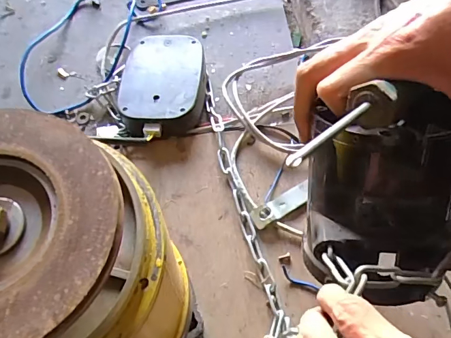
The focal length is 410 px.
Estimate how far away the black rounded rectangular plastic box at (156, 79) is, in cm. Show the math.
Edge pixels: (163, 35), (164, 136)
Real size ~ 12.3 cm
Size in pixels = sqrt((164 - 163)**2 + (136 - 35)**2) = 101 px
Depth = focal length * real size / size in pixels = 410 * 12.3 / 101 = 49.9 cm
